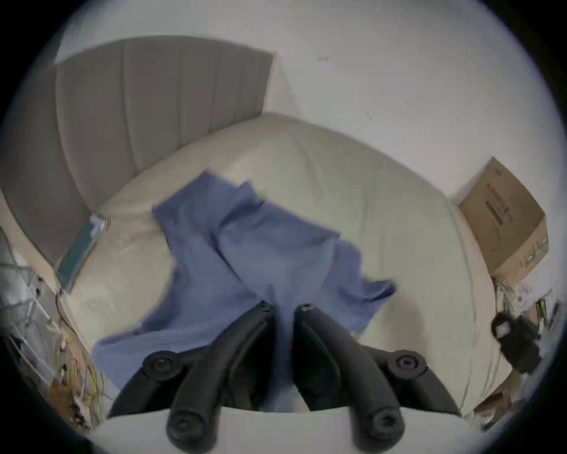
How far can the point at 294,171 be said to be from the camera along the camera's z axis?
410 mm

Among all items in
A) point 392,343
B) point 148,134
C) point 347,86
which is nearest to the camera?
point 392,343

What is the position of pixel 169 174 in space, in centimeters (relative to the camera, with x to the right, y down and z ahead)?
(-26.7, -12.4, 32.2)

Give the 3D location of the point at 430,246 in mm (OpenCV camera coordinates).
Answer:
(412, 52, 354)

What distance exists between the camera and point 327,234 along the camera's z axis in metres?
0.28

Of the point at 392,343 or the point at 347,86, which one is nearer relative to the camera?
the point at 392,343

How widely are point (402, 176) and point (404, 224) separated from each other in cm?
41.5

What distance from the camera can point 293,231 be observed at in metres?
0.26

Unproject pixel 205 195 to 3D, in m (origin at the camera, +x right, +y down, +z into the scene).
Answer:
(-0.144, -0.060, 0.284)

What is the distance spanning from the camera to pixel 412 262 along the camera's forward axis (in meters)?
0.30

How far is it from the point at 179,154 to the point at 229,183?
0.23 metres

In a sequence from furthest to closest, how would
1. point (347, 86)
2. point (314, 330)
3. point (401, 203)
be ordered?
point (347, 86) → point (401, 203) → point (314, 330)

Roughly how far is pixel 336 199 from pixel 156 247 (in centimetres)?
36.5

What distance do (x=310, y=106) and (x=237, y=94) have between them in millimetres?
446

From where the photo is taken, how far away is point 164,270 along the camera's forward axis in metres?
0.19

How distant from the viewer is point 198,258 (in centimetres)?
20.6

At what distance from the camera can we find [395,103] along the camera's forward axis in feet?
1.94

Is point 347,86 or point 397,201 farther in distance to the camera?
point 347,86

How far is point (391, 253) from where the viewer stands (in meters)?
0.30

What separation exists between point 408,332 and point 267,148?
566mm

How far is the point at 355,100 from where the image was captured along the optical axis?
2.210ft

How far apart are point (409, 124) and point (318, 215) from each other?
88.1cm

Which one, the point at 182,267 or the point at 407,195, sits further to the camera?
the point at 407,195
